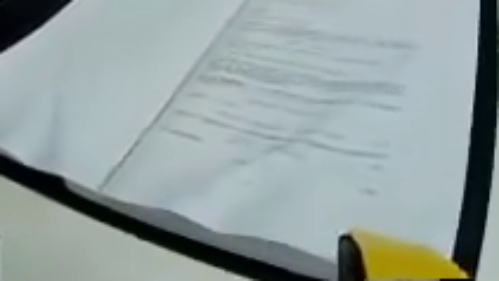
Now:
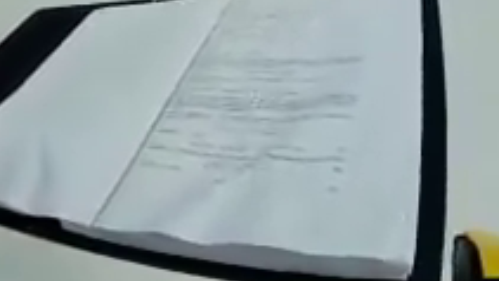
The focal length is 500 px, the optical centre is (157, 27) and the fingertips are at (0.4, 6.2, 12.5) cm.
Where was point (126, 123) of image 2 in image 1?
[151, 81]
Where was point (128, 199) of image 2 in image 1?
[142, 167]
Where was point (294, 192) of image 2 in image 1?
[326, 186]
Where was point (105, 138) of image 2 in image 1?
[125, 93]
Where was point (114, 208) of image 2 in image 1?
[125, 175]
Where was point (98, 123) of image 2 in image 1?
[119, 76]
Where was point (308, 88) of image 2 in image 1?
[352, 70]
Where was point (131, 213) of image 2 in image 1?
[143, 183]
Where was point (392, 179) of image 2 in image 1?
[434, 187]
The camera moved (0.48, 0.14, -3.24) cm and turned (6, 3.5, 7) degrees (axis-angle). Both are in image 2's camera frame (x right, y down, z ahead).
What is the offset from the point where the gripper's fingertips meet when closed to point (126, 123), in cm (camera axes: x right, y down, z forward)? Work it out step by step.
Same point in image 1: (151, 81)
Lens distortion: too large to triangulate
Estimated depth ≈ 36.6 cm
Right of the camera ≈ -2.3 cm
Down from the camera ≈ 7.2 cm
From the fingertips = (right, down, depth) − fingertips = (-2.3, 7.2, 36.6) − (0.4, 6.2, 12.5) = (-2.7, 1.0, 24.1) cm
Between the fingers? no
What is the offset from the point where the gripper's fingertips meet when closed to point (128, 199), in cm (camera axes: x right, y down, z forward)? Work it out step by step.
Same point in image 1: (142, 167)
Lens distortion: too large to triangulate
Estimated depth ≈ 29.5 cm
Right of the camera ≈ -1.8 cm
Down from the camera ≈ 10.6 cm
From the fingertips = (right, down, depth) − fingertips = (-1.8, 10.6, 29.5) − (0.4, 6.2, 12.5) = (-2.2, 4.4, 17.0) cm
Between the fingers? no
